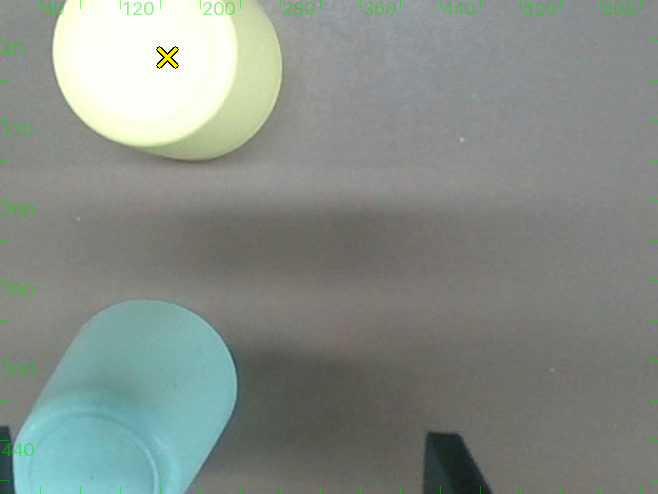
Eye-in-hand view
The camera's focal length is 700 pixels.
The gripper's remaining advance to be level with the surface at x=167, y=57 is 5.7 cm.
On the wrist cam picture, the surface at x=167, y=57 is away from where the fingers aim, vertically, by 9.5 cm up.
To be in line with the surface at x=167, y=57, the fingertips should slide 2.0 cm to the left.
